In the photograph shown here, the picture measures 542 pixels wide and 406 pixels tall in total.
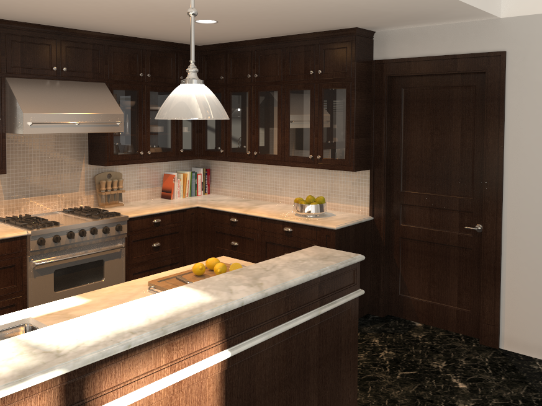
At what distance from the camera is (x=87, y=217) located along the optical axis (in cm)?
492

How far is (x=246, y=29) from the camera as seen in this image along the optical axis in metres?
4.71

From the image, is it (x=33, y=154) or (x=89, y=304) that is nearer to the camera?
(x=89, y=304)

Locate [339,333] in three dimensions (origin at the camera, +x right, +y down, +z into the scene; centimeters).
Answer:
(35, 66, 289)

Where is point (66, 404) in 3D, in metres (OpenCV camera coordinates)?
(-0.61, 0.60, 1.71)

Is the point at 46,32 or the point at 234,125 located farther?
the point at 234,125

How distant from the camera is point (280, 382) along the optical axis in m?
2.54

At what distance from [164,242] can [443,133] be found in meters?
2.80

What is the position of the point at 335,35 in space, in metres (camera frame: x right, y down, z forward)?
(0.58, -1.49, 4.75)

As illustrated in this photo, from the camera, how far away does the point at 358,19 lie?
4.21 meters

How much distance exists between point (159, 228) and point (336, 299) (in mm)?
2907

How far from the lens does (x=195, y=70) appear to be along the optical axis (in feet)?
7.42

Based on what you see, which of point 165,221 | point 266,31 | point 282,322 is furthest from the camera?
point 165,221

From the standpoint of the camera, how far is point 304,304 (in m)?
2.62

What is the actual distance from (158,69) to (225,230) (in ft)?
5.82

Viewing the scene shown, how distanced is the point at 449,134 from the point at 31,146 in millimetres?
3676

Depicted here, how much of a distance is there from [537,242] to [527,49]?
145cm

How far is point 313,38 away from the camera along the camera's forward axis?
4904 mm

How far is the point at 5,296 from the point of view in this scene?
427 cm

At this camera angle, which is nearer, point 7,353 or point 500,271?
point 7,353

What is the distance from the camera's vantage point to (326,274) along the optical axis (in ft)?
8.93

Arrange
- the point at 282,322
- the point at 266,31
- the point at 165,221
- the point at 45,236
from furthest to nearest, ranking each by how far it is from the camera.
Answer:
1. the point at 165,221
2. the point at 266,31
3. the point at 45,236
4. the point at 282,322

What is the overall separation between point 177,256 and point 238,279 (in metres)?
3.19
